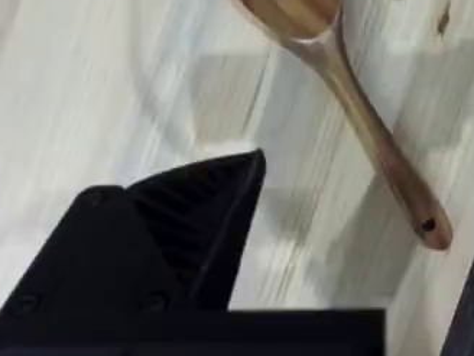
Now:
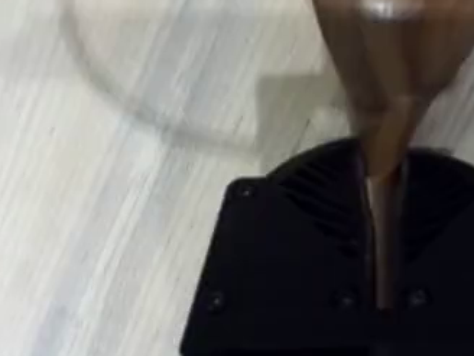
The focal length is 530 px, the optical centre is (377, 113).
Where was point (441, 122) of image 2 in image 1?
[352, 48]
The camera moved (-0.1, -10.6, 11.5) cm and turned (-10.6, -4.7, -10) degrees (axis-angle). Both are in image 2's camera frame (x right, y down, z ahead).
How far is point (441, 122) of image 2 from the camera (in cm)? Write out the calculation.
Same point in image 1: (352, 48)
Lens distortion: small
Corrected for the turn = (352, 48) rotated by (10.6, 4.7, 10) degrees = (416, -54)
Shift in y = -54 − 122 = -176 px
Pixels from centre = -54 − 113 = -167 px
Depth = (focal length × move down − pixels from centre × move ahead) ÷ shift = (530 × (-10.6) − (-167) × 11.5) ÷ (-176) = (-5618 − (-1920.5)) ÷ (-176) = -3697.5 ÷ (-176) = 21.0 cm
